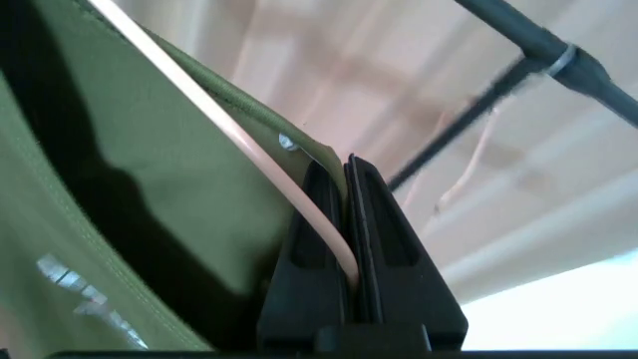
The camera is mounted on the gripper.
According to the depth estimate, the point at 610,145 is 0.603 m from the camera.
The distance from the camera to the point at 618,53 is 0.492 m.
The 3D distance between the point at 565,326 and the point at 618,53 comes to 0.785 m.
